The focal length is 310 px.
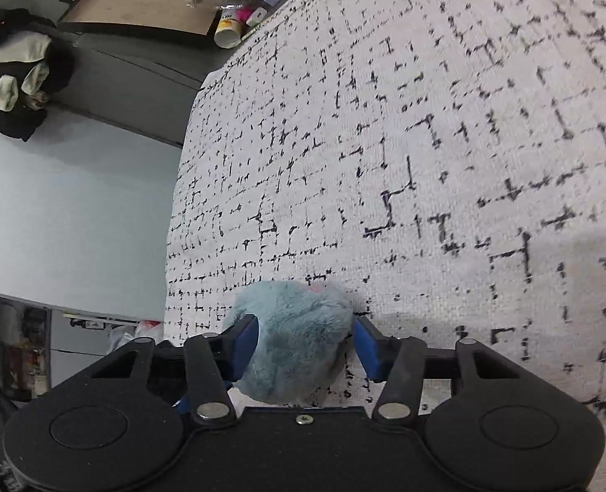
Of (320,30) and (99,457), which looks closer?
(99,457)

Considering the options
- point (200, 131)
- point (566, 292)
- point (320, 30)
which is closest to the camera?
point (566, 292)

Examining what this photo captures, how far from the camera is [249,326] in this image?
124 mm

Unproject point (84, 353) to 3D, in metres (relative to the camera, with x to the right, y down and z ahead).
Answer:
(-1.703, 0.834, 1.848)

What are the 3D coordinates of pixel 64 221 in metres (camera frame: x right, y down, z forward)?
(-1.034, -0.109, 1.041)

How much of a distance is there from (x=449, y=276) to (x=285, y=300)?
0.301 ft

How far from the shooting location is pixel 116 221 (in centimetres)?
122.4

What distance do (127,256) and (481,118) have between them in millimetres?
1421

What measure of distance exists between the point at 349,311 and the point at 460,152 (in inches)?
4.44

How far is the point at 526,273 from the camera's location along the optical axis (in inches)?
4.50

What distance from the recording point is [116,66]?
0.918m

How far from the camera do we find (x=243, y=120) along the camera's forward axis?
0.369m

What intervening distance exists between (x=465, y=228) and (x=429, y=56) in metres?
0.129

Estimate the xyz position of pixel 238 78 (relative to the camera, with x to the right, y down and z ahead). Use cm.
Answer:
(-9.7, -25.4, 41.2)

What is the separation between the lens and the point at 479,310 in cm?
13.1

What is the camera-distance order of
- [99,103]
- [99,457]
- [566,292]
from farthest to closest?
[99,103] → [566,292] → [99,457]

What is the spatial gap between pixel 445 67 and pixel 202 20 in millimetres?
656

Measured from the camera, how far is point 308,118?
267 mm

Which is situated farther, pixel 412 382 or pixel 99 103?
pixel 99 103

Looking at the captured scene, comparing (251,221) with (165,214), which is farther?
(165,214)

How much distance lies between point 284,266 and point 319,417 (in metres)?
0.200

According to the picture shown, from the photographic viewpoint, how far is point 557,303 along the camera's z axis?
0.099 metres

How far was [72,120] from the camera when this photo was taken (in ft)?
3.591
